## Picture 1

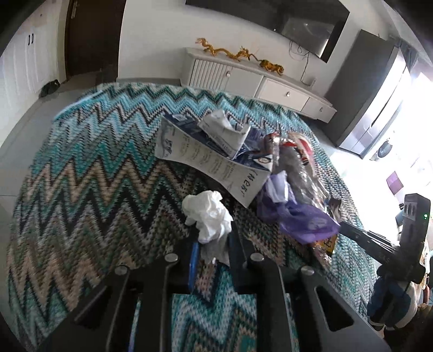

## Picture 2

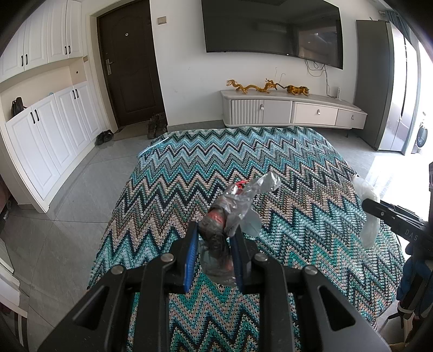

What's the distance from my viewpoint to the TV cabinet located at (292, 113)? 1.352 metres
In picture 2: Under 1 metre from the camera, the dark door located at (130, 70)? No
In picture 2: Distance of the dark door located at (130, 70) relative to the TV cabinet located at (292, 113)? 2.098 metres
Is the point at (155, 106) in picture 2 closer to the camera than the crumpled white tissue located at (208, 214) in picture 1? No
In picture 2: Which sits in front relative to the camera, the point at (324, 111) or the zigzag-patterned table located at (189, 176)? The zigzag-patterned table located at (189, 176)
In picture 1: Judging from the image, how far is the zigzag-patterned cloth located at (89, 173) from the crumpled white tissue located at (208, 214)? 0.154 metres
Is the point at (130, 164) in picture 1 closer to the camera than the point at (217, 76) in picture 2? Yes
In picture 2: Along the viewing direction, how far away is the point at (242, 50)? 1.150 metres
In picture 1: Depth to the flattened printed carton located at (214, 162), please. 0.160 metres
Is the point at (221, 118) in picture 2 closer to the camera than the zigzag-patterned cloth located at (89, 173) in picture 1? No
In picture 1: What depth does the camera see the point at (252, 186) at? 0.154 metres
